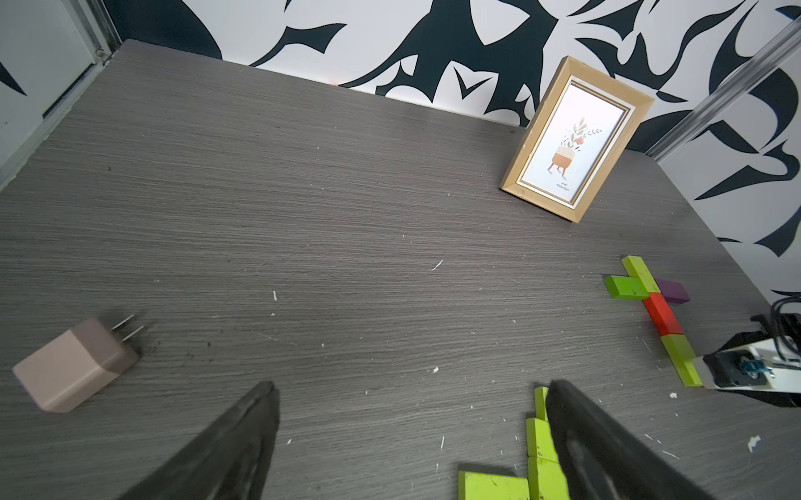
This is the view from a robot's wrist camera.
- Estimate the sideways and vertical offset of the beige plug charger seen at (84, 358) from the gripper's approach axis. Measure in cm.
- 22.4 cm to the left and 6.8 cm down
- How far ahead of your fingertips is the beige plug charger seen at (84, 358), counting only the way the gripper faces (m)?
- about 0.076 m
